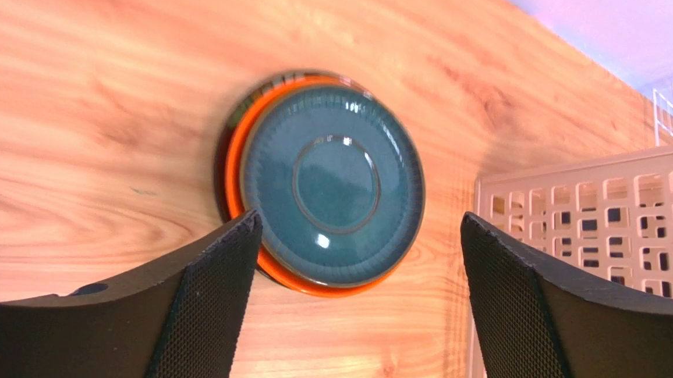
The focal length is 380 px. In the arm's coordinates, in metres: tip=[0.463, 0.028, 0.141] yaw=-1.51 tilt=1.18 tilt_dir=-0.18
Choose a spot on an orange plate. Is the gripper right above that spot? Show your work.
Orange plate: pixel (270, 265)
Going straight down, the gripper lands at: (276, 235)
Offset right in the image ≈ -0.003 m
Offset up in the image ≈ -0.018 m
Image right, in the arm's axes = (cos(yaw), sin(yaw)) = (cos(-1.51), sin(-1.51)) = (0.061, -0.998)
Image up, in the arm's axes = (-sin(yaw), cos(yaw)) = (0.998, 0.061)
Move = offset right · image right + offset up · image up = -0.003 · (0.061, -0.998) + (-0.018) · (0.998, 0.061) = (-0.018, 0.002) m
Target = tip + move = (0.463, 0.028) + (-0.018, 0.002) = (0.445, 0.030) m
Distance to move = √((-0.018)² + 0.002²) = 0.018 m
Lined up (within 0.02 m)? 0.018 < 0.02, so yes
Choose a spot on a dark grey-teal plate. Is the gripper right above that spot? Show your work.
Dark grey-teal plate: pixel (332, 178)
Going straight down, the gripper lands at: (276, 235)
Offset right in the image ≈ 0.042 m
Offset up in the image ≈ 0.044 m
Image right, in the arm's axes = (cos(yaw), sin(yaw)) = (cos(-1.51), sin(-1.51)) = (0.061, -0.998)
Image up, in the arm's axes = (-sin(yaw), cos(yaw)) = (0.998, 0.061)
Move = offset right · image right + offset up · image up = 0.042 · (0.061, -0.998) + 0.044 · (0.998, 0.061) = (0.046, -0.039) m
Target = tip + move = (0.463, 0.028) + (0.046, -0.039) = (0.509, -0.011) m
Distance to move = √(0.046² + (-0.039)²) = 0.060 m
Lined up (within 0.02 m)? 0.060 ≥ 0.02, so no
